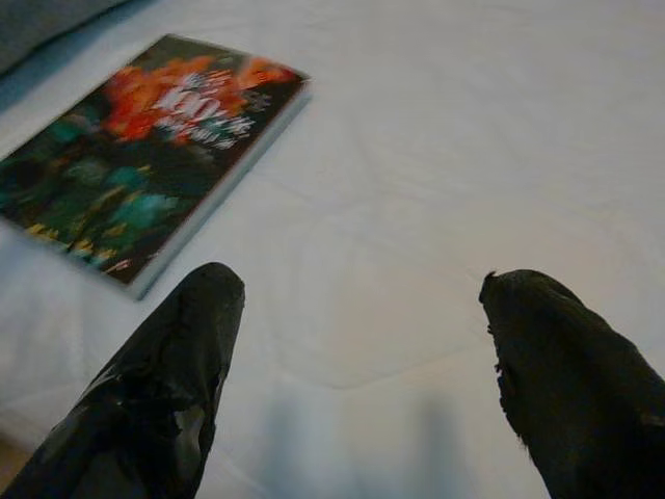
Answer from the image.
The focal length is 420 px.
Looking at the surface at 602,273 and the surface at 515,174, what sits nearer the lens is the surface at 602,273.
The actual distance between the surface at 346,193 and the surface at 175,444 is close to 0.224 m.
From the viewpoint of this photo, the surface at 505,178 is 0.284 m away.
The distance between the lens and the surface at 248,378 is 0.219 m.
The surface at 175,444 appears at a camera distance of 0.063 m.
